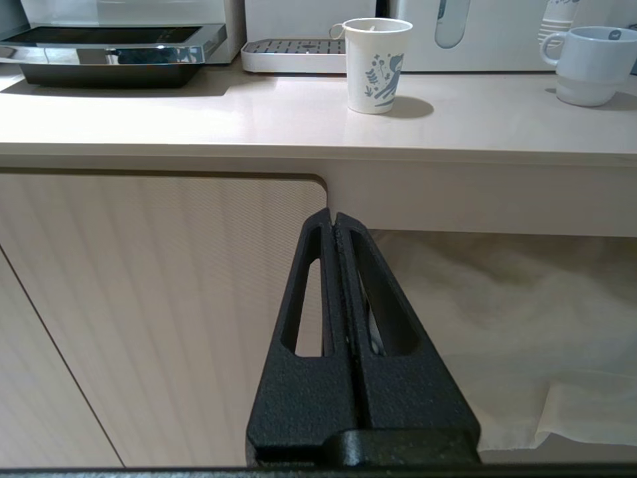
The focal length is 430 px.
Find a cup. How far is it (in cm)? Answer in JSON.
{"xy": [600, 50], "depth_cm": 47.4}
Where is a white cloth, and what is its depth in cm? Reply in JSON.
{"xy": [570, 320], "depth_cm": 70.8}
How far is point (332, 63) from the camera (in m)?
0.61
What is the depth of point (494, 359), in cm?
74.7
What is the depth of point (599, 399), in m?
0.73
